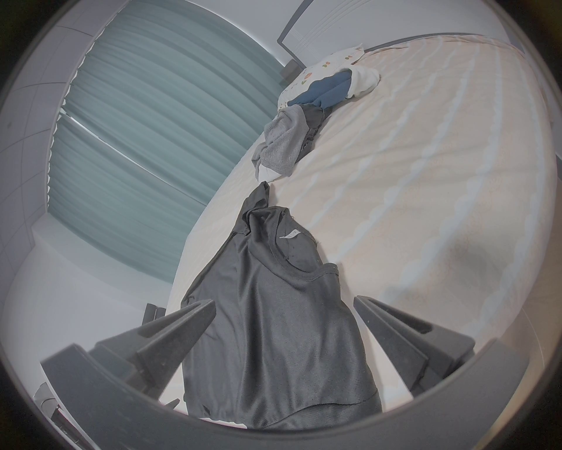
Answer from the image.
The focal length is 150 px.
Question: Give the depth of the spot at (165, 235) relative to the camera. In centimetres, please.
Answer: 169.4

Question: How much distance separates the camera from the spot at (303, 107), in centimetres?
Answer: 34.9

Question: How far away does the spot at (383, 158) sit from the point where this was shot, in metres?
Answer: 0.187

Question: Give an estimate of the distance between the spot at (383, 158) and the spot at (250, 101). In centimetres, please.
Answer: 157.2

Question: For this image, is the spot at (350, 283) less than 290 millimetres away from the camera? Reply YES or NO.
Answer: YES

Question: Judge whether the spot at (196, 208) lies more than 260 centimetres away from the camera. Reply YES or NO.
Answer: NO

